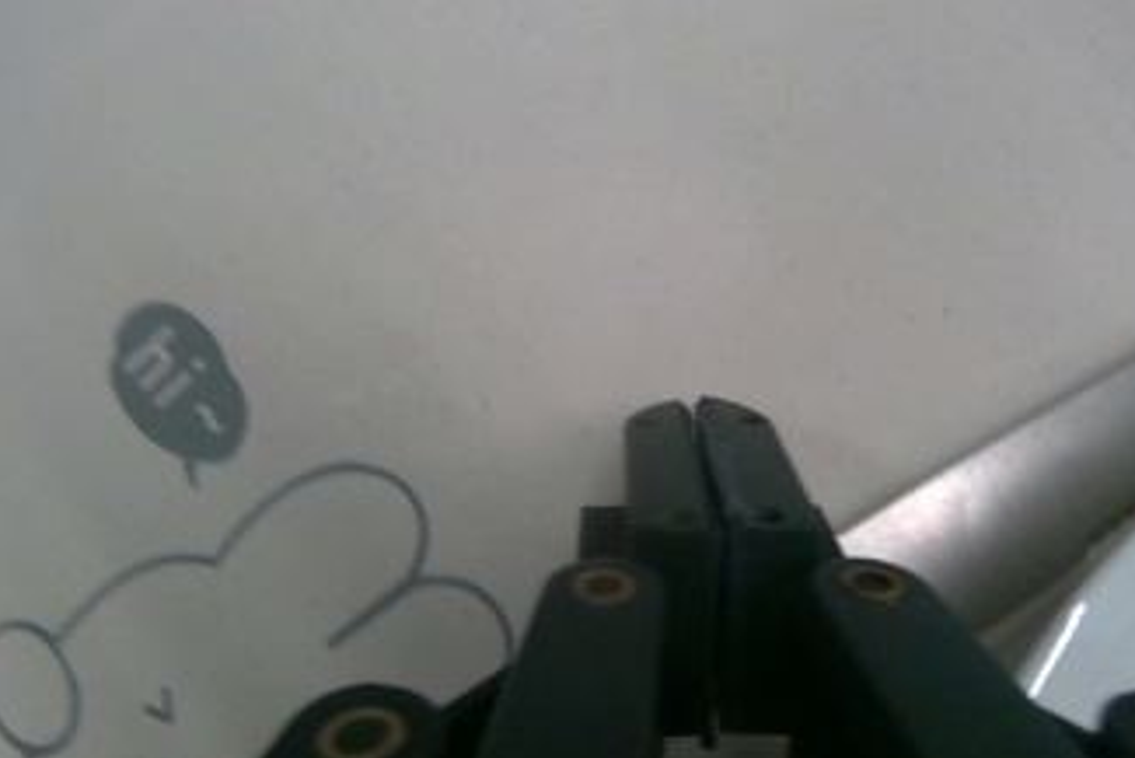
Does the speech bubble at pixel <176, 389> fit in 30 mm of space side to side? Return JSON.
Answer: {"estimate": true}
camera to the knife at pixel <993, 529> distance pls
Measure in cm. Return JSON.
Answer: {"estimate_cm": 10.8}
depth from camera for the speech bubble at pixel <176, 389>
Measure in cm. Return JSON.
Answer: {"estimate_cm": 12.4}
